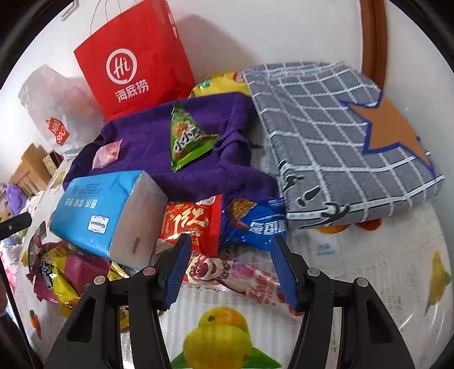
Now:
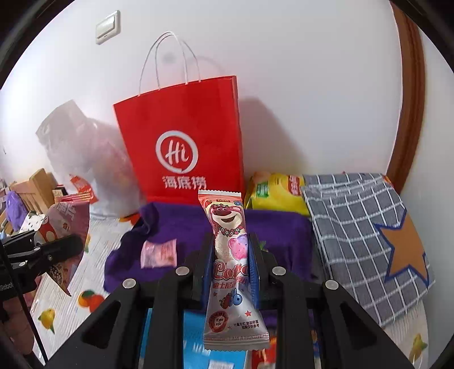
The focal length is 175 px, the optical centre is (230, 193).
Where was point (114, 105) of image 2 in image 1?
[74, 51]
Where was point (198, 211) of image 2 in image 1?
[146, 113]
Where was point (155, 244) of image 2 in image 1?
[104, 146]
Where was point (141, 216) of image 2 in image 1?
[100, 133]
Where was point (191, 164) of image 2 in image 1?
[133, 71]
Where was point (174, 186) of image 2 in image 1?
[125, 98]
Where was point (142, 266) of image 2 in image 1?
[93, 167]
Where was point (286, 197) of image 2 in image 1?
[230, 84]
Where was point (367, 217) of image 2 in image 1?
[328, 93]
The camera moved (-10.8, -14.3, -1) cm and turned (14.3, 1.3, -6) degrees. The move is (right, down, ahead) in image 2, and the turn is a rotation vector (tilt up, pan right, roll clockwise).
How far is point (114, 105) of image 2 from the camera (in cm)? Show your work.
Match in image 1: (74, 51)
Lens distortion: too large to triangulate
Depth ≈ 24.2 cm
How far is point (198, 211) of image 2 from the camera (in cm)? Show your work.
Match in image 1: (146, 113)
Lens distortion: too large to triangulate
Depth ≈ 35.7 cm
